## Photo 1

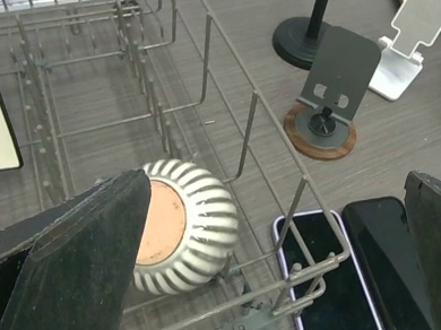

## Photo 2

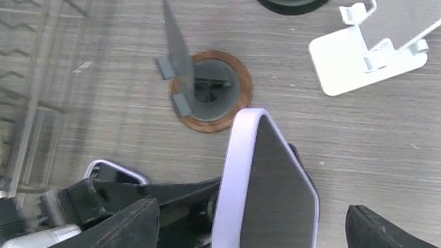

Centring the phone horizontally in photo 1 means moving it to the left.
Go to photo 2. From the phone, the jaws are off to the right as seen in the photo.
